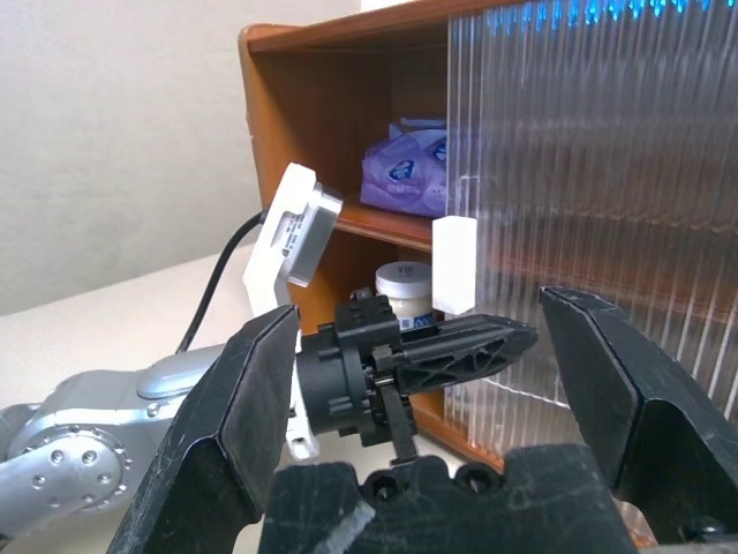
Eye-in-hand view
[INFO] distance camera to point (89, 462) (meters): 0.191
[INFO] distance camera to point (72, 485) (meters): 0.191
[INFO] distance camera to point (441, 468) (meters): 0.064
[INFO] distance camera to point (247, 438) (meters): 0.076
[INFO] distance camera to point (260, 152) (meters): 0.404
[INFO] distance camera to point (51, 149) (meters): 0.632
